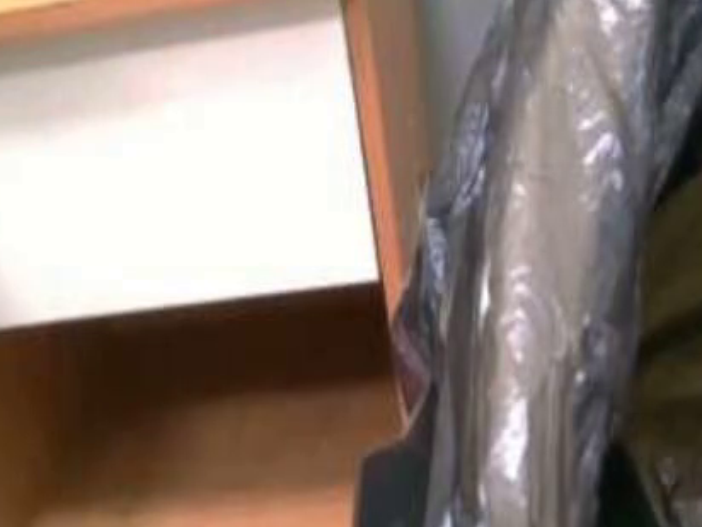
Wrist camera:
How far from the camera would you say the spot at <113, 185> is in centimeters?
52.5 cm
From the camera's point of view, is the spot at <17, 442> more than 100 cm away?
no
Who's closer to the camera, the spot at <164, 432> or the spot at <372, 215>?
the spot at <372, 215>
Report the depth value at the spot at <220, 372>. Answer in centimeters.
90.2 cm
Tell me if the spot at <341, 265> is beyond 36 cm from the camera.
yes
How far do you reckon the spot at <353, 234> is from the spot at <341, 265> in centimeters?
1.8 cm
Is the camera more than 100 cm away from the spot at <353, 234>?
no
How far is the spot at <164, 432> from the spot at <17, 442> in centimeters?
13.7 cm
